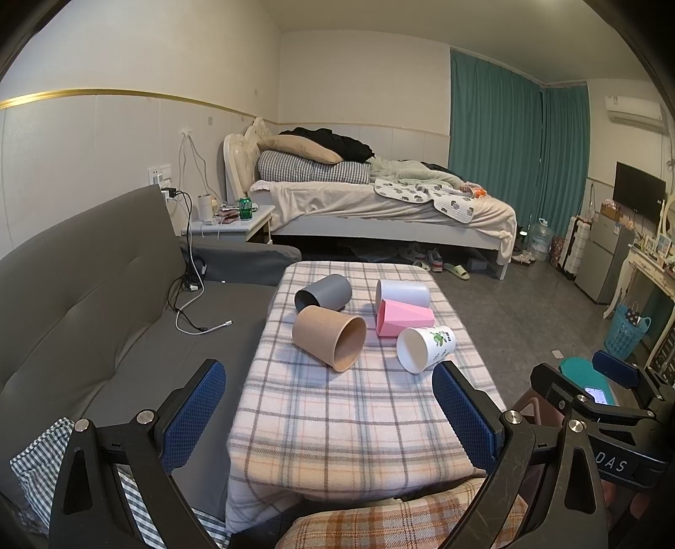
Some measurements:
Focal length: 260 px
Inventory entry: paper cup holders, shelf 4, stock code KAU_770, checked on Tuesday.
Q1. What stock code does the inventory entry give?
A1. KAU_770

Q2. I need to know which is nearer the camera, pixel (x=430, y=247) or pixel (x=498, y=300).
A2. pixel (x=498, y=300)

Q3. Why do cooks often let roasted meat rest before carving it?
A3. Resting lets the juices settle back through the meat, so less is lost when it is cut.

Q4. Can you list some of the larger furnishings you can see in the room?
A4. Sofa, bed, cloth-covered table, curtains, small fridge

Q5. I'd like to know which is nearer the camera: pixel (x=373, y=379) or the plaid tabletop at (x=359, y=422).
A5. the plaid tabletop at (x=359, y=422)

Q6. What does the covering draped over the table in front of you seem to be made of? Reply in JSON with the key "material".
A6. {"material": "fabric"}

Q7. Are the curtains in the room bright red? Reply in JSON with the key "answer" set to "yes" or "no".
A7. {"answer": "no"}

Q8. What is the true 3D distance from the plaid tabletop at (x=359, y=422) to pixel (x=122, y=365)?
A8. approximately 0.72 meters

